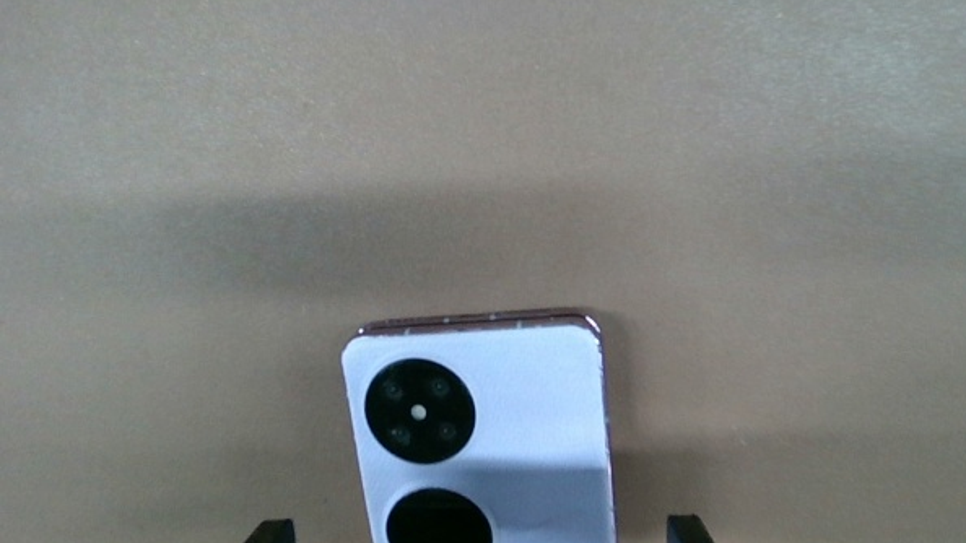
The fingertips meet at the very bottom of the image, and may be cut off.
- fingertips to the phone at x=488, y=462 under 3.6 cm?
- yes
